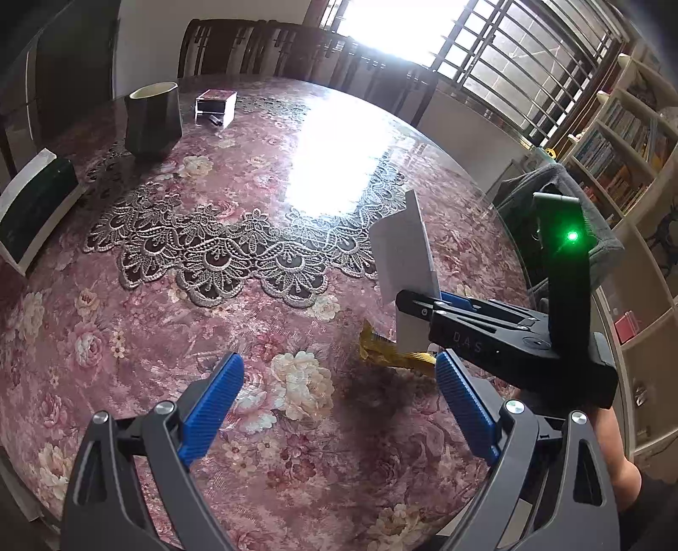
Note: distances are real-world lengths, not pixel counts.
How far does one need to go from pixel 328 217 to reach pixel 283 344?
0.18m

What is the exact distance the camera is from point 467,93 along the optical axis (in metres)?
0.96

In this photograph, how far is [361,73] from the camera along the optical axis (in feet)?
2.85

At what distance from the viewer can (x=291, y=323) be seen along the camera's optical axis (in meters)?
0.24

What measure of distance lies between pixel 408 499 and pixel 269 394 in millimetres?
166

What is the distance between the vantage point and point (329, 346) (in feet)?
0.78

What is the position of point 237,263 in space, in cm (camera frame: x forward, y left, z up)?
(25.3, 10.6, 2.1)

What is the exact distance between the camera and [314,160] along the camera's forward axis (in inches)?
15.81

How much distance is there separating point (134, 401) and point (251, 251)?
19.1 centimetres

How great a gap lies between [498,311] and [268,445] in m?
0.21

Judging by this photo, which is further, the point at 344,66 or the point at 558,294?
the point at 344,66

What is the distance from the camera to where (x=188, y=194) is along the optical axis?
0.28m

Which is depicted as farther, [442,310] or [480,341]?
[442,310]

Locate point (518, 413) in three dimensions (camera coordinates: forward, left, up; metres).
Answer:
(0.063, -0.059, -0.043)

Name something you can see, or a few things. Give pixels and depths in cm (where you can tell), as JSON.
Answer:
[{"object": "small box", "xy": [216, 106], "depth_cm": 39.4}, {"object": "floral cloth", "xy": [127, 339], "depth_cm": 17.1}, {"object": "green-and-white box", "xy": [36, 208]}, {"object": "dark bin-like cup", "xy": [154, 117], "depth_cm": 22.8}, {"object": "gold snack wrapper", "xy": [392, 352], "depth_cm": 22.3}, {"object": "lace doily", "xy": [237, 250]}]

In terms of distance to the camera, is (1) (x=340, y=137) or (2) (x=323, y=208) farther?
(1) (x=340, y=137)

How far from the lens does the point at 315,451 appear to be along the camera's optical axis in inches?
7.17

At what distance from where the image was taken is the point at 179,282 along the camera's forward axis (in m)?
0.22
